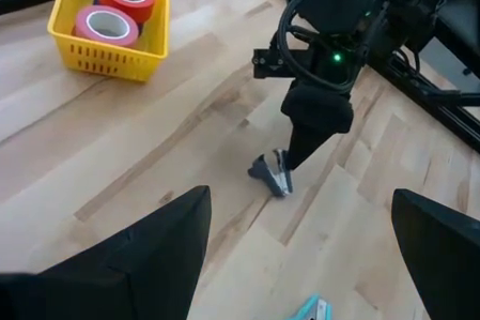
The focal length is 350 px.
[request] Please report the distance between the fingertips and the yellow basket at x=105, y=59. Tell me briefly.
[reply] The yellow basket lies roughly 331 millimeters from the fingertips.
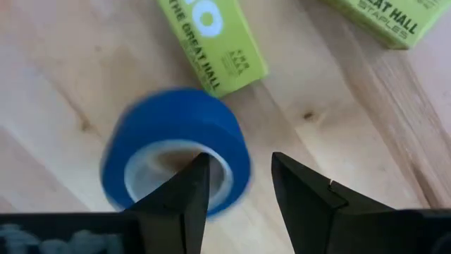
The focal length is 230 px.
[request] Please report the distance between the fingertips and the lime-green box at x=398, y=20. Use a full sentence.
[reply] The lime-green box at x=398, y=20 lies roughly 87 millimeters from the fingertips.
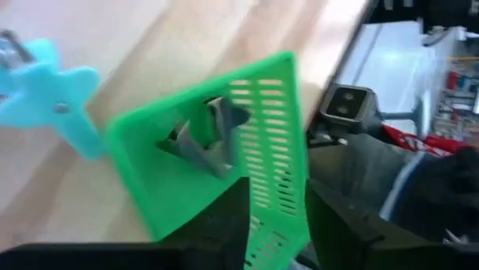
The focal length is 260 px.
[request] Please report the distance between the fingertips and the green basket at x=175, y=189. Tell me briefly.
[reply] The green basket lies roughly 88 millimeters from the fingertips.
